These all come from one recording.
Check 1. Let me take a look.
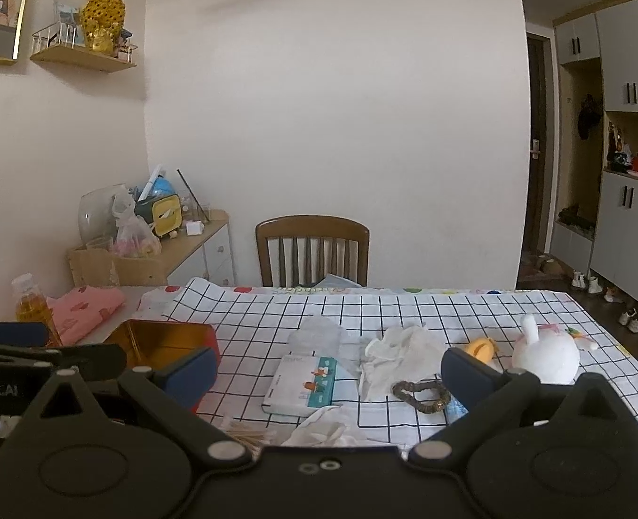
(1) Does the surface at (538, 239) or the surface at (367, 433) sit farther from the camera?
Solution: the surface at (538, 239)
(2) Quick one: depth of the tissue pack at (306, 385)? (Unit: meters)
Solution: 0.46 meters
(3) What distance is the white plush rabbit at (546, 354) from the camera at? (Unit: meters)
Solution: 0.40 meters
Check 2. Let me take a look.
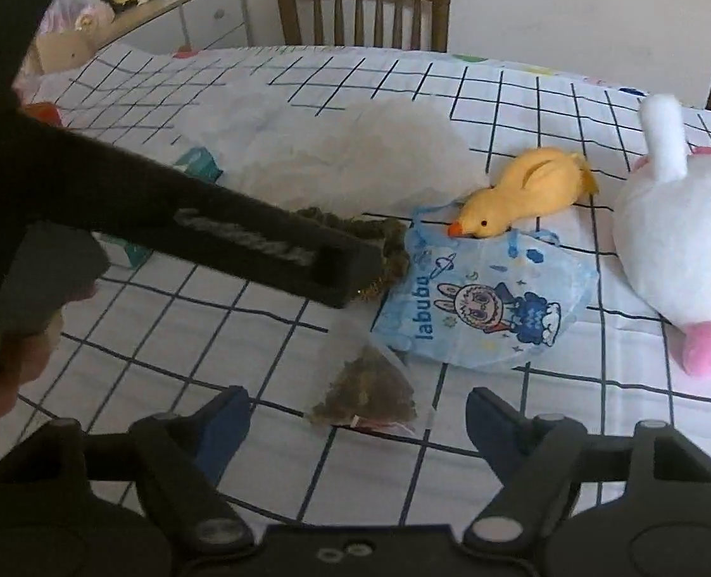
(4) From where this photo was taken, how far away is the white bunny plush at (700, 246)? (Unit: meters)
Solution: 0.18 meters
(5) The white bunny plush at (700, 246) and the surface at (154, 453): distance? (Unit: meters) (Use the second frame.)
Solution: 0.23 meters
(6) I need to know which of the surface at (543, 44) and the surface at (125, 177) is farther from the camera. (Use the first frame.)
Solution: the surface at (543, 44)
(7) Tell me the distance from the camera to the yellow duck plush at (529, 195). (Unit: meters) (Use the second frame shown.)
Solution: 0.28 meters
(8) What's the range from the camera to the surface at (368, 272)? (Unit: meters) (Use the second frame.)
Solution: 0.13 meters
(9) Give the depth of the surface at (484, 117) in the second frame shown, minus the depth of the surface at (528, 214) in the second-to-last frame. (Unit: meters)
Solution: -2.48 meters
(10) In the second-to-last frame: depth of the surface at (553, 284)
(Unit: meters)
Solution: 2.37 meters
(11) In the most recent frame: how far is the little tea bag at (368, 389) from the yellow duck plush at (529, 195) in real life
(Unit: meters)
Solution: 0.16 meters
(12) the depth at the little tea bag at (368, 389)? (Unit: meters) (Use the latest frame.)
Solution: 0.19 meters
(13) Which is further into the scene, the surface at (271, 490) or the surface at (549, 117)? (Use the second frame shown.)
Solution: the surface at (549, 117)
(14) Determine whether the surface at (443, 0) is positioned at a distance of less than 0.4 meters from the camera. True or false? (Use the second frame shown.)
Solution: false
